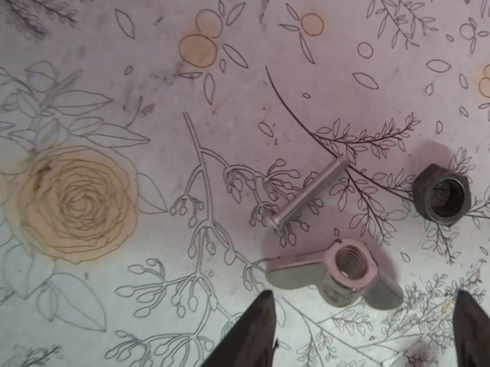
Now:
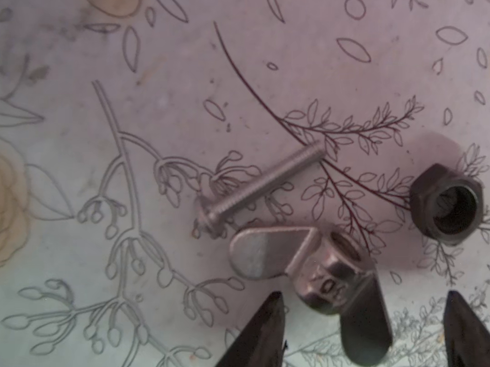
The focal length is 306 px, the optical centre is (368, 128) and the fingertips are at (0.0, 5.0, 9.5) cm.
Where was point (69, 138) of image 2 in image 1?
[166, 153]
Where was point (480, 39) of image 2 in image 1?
[460, 67]
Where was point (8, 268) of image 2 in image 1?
[122, 250]
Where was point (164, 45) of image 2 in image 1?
[231, 84]
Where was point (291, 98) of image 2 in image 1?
[320, 118]
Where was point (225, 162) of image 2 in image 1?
[273, 167]
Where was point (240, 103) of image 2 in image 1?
[284, 123]
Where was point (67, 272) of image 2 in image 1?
[161, 253]
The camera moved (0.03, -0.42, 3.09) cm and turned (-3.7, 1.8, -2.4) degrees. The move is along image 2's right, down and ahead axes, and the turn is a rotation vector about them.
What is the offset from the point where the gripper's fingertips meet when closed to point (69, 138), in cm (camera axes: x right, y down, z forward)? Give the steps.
Same point in image 1: (166, 153)
Lens distortion: small
Without the rotation = (166, 153) rotated by (3.7, -1.8, 2.4) degrees = (152, 125)
Disparity in x = 152 − 69 = 83 px
Pixels from centre = 152 − 368 = -216 px
Depth = (focal length × move right − pixels from centre × move ahead) / disparity = (306 × 0.03 − (-216) × 3.09) / 83 = (9.18 − (-667.44)) / 83 = 676.62 / 83 = 8.2 cm
Right of the camera = (x − centre x) × depth / focal length = (69 − 368) × 8.2 / 306 = -8.0 cm
Down from the camera = (y − centre y) × depth / focal length = (138 − 128) × 8.2 / 306 = 0.3 cm
Offset = (right, down, depth) − fingertips = (-8.0, 0.3, 8.2) − (0.0, 5.0, 9.5) = (-8.0, -4.7, -1.3) cm
Would the fingertips close on that exact spot? no
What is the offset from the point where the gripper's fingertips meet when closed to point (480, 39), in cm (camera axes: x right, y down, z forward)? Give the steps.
Same point in image 1: (460, 67)
Lens distortion: small
Without the rotation = (460, 67) rotated by (3.7, -1.8, 2.4) degrees = (454, 51)
Disparity in x = 454 − 480 = -26 px
Pixels from centre = 454 − 368 = 86 px
Depth = (focal length × move right − pixels from centre × move ahead) / disparity = (306 × 0.03 − 86 × 3.09) / (-26) = (9.18 − 265.74) / (-26) = -256.56 / (-26) = 9.9 cm
Right of the camera ≈ 3.6 cm
Down from the camera ≈ -2.7 cm
Offset = (right, down, depth) − fingertips = (3.6, -2.7, 9.9) − (0.0, 5.0, 9.5) = (3.6, -7.7, 0.4) cm
Would the fingertips close on that exact spot? no
